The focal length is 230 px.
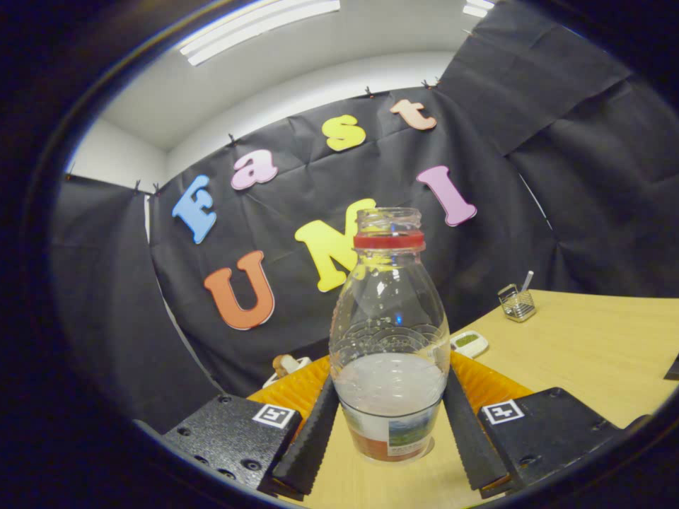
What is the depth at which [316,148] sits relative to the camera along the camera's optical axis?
0.962 metres

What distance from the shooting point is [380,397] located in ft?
0.277

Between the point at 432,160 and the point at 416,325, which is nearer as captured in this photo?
the point at 416,325

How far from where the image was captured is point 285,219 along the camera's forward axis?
906mm

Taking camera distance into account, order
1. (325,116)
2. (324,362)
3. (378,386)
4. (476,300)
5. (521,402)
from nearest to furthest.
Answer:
(521,402)
(378,386)
(324,362)
(476,300)
(325,116)

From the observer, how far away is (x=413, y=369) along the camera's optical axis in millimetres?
85

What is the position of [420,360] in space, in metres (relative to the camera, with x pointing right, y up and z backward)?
(0.033, -0.053, -0.086)

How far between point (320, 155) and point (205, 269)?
0.755m

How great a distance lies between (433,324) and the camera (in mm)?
91

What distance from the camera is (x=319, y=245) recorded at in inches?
33.89

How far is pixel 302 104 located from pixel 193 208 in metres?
0.880

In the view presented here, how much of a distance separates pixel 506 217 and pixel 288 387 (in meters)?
1.051

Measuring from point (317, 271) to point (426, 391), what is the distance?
76.4 centimetres

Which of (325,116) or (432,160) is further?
(325,116)

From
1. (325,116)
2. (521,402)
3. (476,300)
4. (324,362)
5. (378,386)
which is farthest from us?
(325,116)

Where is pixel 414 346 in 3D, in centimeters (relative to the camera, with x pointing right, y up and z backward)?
(3.0, -4.5, -8.7)

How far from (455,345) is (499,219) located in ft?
2.098

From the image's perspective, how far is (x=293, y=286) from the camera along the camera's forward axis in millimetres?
835

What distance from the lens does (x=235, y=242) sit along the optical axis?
91.1 centimetres

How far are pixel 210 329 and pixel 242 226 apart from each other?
51.5 cm

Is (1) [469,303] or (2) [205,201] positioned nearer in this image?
(1) [469,303]

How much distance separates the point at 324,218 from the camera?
889mm

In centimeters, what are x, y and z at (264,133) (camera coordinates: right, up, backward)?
(-43.5, 72.4, -102.4)
